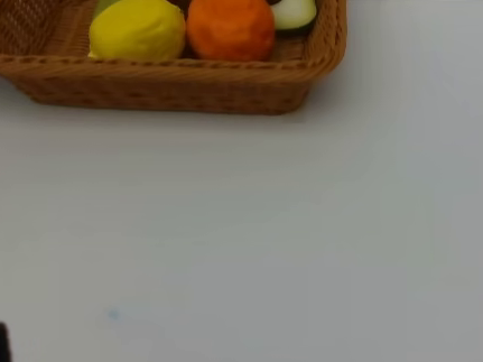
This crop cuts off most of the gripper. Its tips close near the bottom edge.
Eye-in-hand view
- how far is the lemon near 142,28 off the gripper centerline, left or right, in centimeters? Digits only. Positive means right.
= -9.7
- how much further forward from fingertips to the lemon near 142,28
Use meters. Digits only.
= 0.434
